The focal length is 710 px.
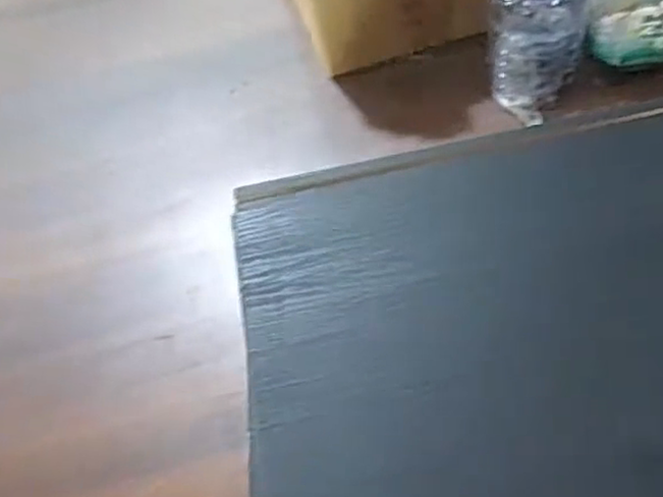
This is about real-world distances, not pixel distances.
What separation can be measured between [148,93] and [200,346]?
27.4cm

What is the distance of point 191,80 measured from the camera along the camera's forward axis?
2.445 ft

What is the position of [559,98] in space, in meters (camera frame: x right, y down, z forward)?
(0.228, -0.149, 0.685)

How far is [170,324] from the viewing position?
0.629 meters

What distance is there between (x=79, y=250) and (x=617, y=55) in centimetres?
52.9

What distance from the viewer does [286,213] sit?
0.445 metres

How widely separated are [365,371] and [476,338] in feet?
0.240

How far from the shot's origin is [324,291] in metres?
0.411

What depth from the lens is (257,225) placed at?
0.446 meters

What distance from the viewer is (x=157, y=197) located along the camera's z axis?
0.693 meters

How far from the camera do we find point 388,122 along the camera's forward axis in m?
0.811

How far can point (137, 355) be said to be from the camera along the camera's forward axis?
24.07 inches

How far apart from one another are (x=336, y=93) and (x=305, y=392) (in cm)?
42.9

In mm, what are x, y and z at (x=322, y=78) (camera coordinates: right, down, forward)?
(-5, -172, 744)

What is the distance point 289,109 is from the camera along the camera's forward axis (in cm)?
73.1

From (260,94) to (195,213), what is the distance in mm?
146

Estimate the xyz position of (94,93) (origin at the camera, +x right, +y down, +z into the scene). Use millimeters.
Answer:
(-222, -148, 733)

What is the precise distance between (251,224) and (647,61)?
44.4cm
